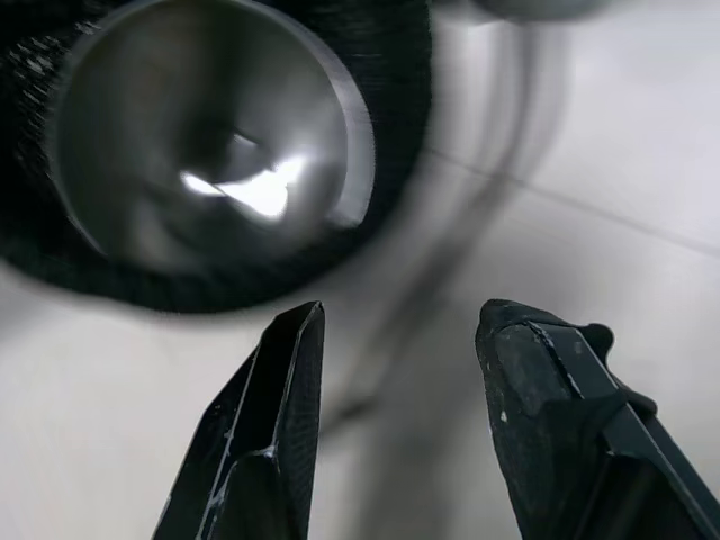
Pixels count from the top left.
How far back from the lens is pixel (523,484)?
Roughly 7.1 cm.
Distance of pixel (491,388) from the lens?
Roughly 8.4 cm.
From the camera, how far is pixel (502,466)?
Roughly 7.9 cm.
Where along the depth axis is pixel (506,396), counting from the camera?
Roughly 7.7 cm.
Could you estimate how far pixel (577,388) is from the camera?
Roughly 6.3 cm.
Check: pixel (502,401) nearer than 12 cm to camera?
Yes.
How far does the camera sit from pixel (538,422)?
Roughly 6.6 cm.
